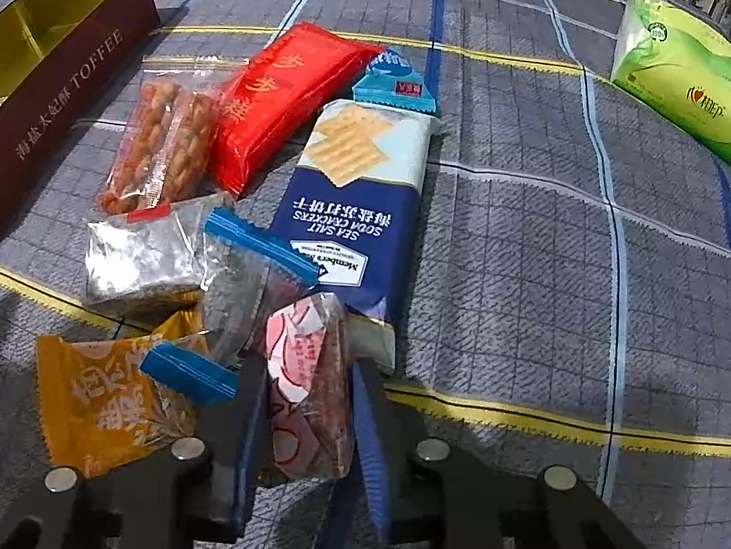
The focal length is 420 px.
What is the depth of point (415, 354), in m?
0.147
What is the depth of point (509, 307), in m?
0.152
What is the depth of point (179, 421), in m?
0.114
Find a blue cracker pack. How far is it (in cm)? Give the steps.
Position in the image: (358, 200)
Opposite edges: (274, 217), (413, 242)
Size in the image = √((413 - 274)² + (242 - 217)²) = 141 px
True size ≈ 5.5 cm
Distance = focal length · true size / size in the image = 420 · 5.5 / 141 = 16.4 cm
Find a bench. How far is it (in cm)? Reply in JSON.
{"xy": [558, 262], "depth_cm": 15.9}
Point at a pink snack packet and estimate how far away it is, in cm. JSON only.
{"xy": [310, 386], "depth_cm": 11.0}
